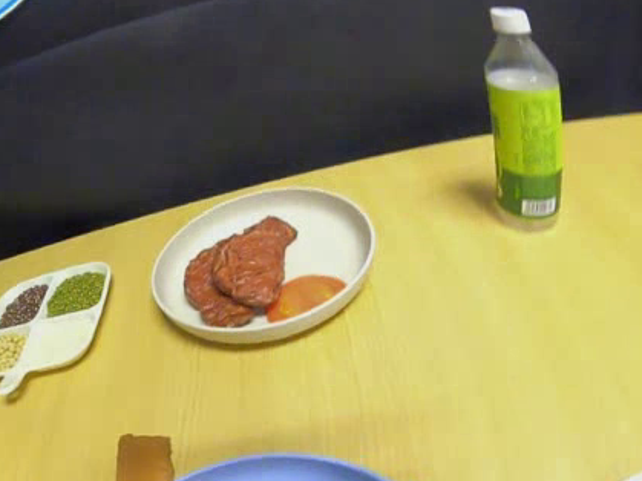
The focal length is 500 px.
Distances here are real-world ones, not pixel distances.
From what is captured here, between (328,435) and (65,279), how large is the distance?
0.364 metres

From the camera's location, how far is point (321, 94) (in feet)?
2.007

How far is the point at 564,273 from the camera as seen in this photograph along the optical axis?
38.8 centimetres

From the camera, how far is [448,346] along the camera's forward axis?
0.350 metres

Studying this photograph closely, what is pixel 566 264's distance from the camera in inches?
15.64

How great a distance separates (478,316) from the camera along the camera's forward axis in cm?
36.9

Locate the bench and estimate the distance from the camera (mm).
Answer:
(540, 345), 333 mm

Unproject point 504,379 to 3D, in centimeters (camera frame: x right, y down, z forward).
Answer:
(13.1, 9.8, 31.7)

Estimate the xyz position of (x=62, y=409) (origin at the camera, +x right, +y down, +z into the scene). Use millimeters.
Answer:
(-208, 159, 350)

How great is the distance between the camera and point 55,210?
2.094 ft

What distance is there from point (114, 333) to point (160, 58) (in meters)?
0.371

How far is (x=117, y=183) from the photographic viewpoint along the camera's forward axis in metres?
0.631

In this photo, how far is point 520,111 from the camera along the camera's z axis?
37.1 cm

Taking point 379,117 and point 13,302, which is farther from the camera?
point 379,117

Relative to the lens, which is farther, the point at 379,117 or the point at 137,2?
the point at 379,117

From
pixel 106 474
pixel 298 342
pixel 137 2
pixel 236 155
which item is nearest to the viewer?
pixel 106 474

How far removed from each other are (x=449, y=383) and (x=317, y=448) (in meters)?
0.102

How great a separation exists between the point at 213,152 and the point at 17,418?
0.435 m
